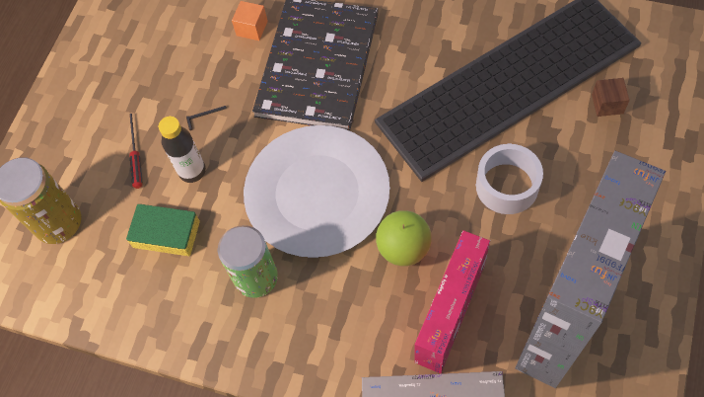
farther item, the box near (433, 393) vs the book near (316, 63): The book
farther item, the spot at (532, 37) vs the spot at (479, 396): The spot at (532, 37)
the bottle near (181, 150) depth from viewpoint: 1.21 m
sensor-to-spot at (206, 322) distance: 1.20 m
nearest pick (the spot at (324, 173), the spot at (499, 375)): The spot at (499, 375)
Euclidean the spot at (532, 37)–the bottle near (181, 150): 0.60 m
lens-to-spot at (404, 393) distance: 1.10 m
